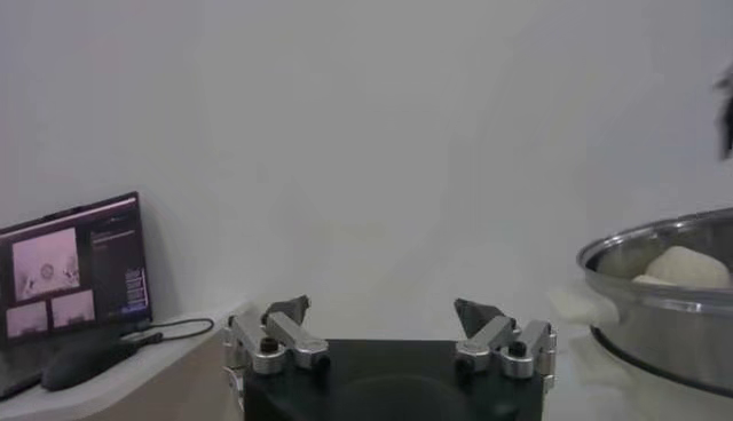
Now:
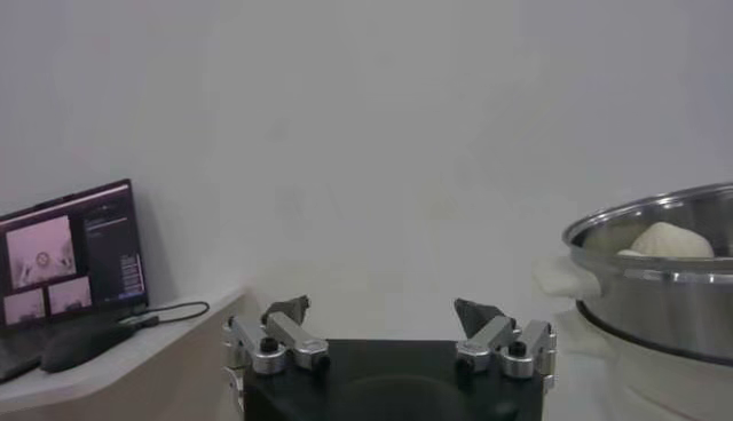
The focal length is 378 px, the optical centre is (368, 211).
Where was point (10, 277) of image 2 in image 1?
[14, 289]
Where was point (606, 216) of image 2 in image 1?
[620, 238]
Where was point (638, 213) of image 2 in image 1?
[654, 236]
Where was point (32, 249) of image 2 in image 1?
[37, 261]
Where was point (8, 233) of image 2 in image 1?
[14, 245]
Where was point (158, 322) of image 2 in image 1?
[162, 338]
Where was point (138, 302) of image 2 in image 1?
[141, 317]
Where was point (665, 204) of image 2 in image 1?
[682, 227]
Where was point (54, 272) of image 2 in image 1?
[58, 285]
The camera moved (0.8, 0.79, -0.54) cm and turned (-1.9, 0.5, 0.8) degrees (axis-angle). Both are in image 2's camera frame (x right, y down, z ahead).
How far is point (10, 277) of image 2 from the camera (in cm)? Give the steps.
In image 1: (14, 289)
Lens distortion: small
Without the rotation = (14, 289) rotated by (1.9, -0.5, -0.8) degrees = (11, 282)
Disparity in y = 282 - 277 = 5 px, too small to triangulate
Depth ~ 74.5 cm
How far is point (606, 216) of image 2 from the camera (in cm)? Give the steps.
In image 1: (620, 238)
Lens distortion: small
Without the rotation = (620, 238) rotated by (1.9, -0.5, -0.8) degrees = (615, 222)
Disparity in x = 615 - 606 = 9 px, too small to triangulate
Depth ~ 44.3 cm
